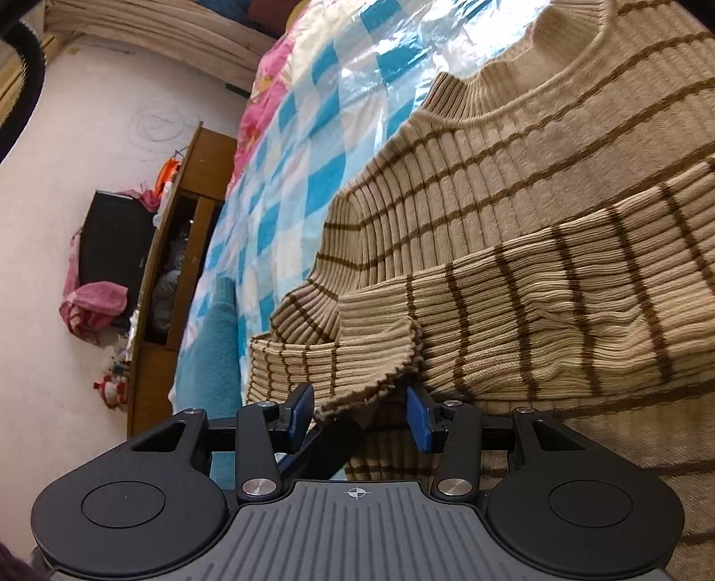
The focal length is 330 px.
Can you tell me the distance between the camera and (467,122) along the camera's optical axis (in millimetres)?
172

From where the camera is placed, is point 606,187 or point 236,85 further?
point 236,85

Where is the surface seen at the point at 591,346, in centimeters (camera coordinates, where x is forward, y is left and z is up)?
(10.6, -9.0, -1.4)

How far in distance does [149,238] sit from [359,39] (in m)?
1.50

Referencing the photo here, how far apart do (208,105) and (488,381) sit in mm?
2514

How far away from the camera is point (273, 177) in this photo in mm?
433

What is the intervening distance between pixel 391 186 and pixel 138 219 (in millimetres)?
1664

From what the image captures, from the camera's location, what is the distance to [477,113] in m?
0.17

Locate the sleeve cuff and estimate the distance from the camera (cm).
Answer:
(380, 358), 16.6 cm

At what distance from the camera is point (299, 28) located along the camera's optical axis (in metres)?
0.68

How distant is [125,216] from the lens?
1341 millimetres

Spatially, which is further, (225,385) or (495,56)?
(225,385)

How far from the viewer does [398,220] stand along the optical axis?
0.677 ft

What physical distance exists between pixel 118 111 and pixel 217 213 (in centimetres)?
126.4

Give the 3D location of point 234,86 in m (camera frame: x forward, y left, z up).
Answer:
(1.865, 0.876, 1.581)

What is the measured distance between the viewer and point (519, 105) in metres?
0.14

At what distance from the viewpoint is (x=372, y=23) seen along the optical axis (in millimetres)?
301

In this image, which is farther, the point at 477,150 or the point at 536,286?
the point at 477,150
